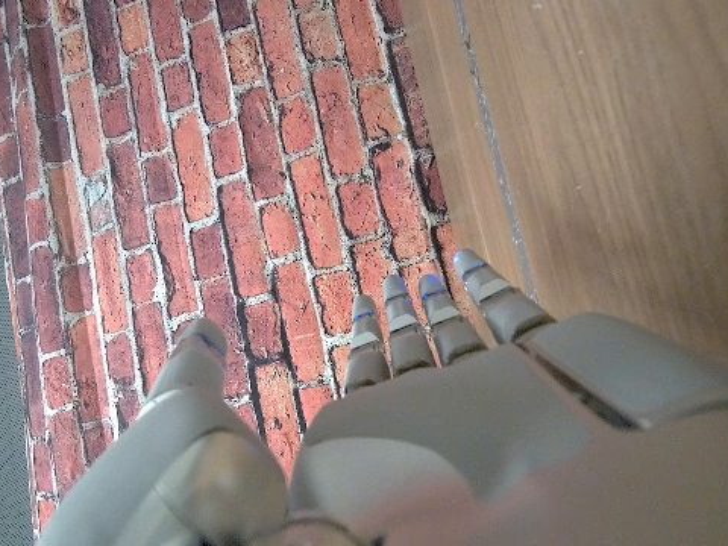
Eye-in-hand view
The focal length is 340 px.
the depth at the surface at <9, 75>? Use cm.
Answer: 68.1 cm.
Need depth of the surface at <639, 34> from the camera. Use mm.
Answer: 115 mm.
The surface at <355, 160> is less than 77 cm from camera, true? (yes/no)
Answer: Yes.
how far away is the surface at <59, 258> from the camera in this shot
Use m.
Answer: 0.617 m.
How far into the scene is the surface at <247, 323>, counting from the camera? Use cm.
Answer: 56.3 cm.
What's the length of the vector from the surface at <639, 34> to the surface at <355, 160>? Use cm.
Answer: 47.1 cm.
